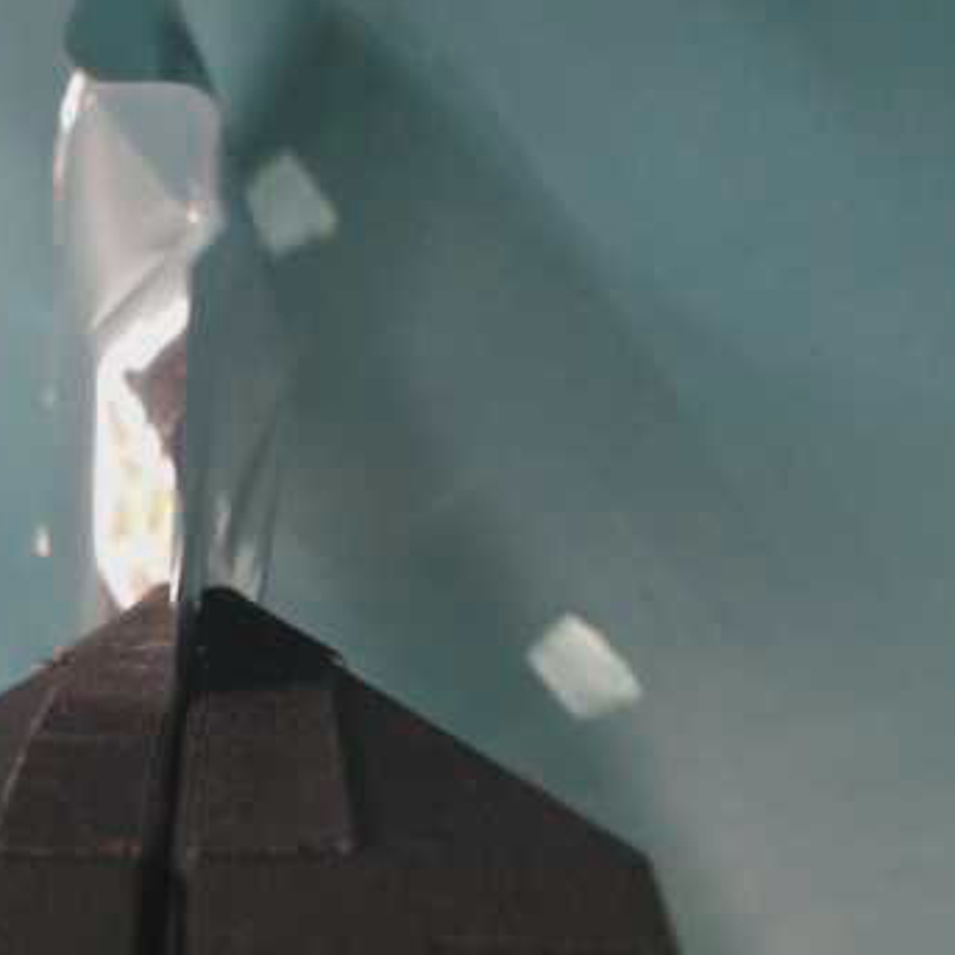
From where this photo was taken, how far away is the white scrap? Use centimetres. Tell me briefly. It's roughly 29.1cm from the lens.
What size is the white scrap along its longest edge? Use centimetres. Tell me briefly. I'd guess 1.8cm.
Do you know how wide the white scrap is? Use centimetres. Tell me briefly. Approximately 1.3cm.
